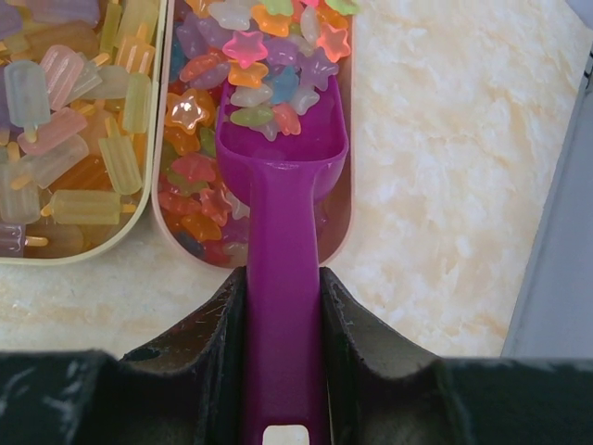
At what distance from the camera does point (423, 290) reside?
0.28 meters

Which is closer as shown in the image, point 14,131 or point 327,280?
point 327,280

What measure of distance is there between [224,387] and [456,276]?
24.8 centimetres

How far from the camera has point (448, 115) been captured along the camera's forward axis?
0.31m

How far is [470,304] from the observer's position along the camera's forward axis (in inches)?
11.45

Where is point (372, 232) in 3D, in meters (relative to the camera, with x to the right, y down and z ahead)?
(0.050, 0.006, 0.265)

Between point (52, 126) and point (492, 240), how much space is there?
297 mm

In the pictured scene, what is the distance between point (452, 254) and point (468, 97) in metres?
0.13

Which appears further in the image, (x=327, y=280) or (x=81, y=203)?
(x=81, y=203)

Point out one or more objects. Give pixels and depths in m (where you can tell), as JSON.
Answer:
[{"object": "candies", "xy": [266, 55], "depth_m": 0.203}, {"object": "magenta scoop", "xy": [281, 158]}, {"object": "pink oval tray", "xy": [342, 199], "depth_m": 0.216}]

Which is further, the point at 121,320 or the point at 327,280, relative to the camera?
the point at 121,320

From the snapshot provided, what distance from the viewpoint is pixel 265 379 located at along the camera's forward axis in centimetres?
10.4

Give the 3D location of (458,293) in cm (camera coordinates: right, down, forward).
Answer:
(11.7, 5.1, 28.8)

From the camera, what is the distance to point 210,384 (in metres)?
0.07

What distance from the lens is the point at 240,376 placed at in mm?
100

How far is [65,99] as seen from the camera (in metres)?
0.17

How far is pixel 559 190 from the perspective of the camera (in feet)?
1.21

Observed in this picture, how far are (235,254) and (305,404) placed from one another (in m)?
0.11
